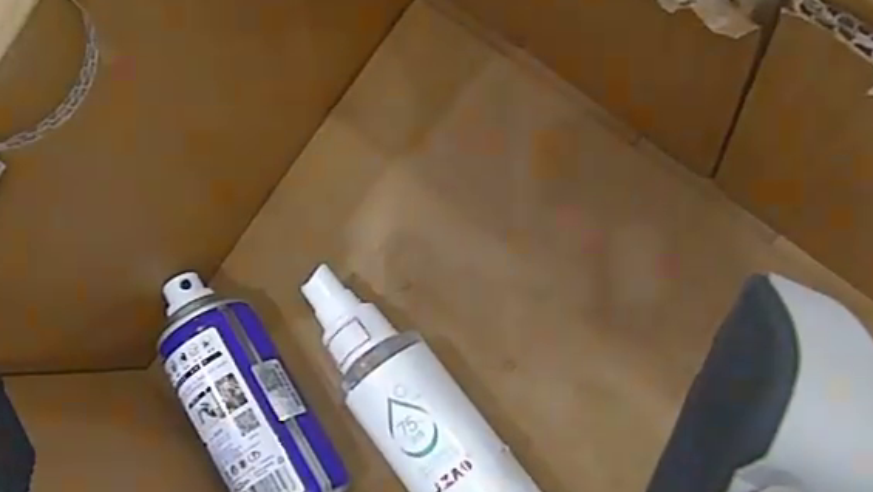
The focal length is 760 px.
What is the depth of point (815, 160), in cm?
18.7
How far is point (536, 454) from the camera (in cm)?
28.8
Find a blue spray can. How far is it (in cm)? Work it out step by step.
Position in the image: (257, 429)
Edges: (193, 426), (289, 373)
Apparent size = √((289 − 193)² + (426 − 373)²) = 110 px
Real size ≈ 4.2 cm
Depth = focal length × real size ÷ apparent size = 760 × 4.2 ÷ 110 = 29.0 cm
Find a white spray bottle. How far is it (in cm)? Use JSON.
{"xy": [428, 446], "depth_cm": 26.4}
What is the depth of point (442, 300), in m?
0.306
